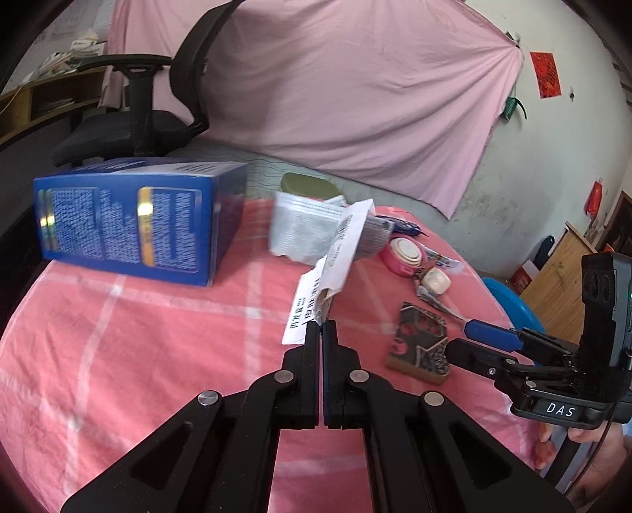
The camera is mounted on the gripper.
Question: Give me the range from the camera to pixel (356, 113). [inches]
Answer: ~31.7 inches.

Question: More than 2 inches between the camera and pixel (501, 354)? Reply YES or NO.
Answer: YES.

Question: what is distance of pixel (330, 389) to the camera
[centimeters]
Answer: ~7.5 centimeters.

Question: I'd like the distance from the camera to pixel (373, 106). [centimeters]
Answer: ~78.9 centimeters.

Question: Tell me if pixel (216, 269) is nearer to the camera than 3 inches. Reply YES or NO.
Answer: NO.

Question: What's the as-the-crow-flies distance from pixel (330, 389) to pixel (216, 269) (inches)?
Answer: ~4.7 inches.

